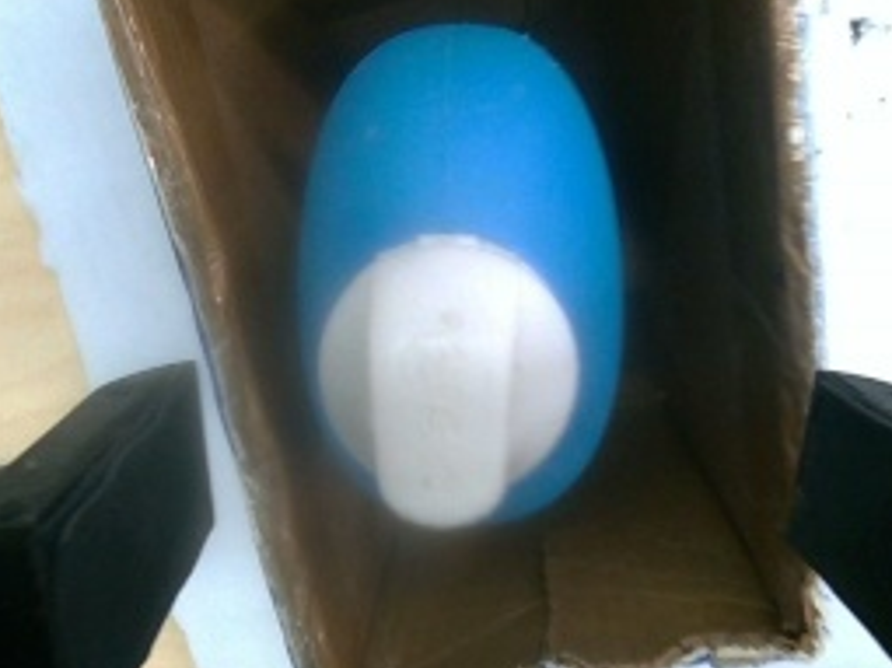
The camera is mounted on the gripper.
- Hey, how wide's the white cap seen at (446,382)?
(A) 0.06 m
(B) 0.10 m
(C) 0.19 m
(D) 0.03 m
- (D)
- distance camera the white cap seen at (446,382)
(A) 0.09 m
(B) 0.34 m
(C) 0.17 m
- (A)
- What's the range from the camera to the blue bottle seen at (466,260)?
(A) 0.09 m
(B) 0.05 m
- (A)
